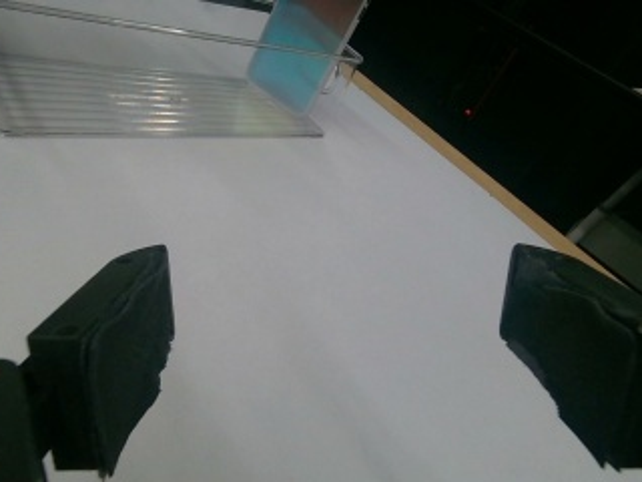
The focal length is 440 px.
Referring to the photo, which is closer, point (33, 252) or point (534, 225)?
point (33, 252)

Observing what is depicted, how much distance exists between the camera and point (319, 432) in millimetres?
186

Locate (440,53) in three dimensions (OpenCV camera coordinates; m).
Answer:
(0.386, -0.611, 1.435)

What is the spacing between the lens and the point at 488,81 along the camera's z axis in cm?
179.5

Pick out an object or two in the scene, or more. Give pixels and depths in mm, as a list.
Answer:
- tray (135, 95): 316 mm

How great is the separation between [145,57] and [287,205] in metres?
0.198

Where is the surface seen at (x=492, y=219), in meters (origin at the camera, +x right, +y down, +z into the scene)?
(0.156, -0.019, 0.406)

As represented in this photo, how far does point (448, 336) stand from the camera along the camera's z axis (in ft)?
0.870

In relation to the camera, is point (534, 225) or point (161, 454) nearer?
point (161, 454)

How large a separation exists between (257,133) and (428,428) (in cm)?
24.5

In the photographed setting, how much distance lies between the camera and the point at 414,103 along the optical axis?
1.542 m

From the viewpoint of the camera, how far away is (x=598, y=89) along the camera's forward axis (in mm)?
953

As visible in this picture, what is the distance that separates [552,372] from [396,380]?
0.480 ft

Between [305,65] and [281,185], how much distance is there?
5.01 inches

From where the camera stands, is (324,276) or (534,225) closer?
(324,276)

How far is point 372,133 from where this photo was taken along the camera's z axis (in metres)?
0.442

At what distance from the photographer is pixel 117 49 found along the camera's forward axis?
0.356 metres

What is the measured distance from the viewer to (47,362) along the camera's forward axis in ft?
0.200
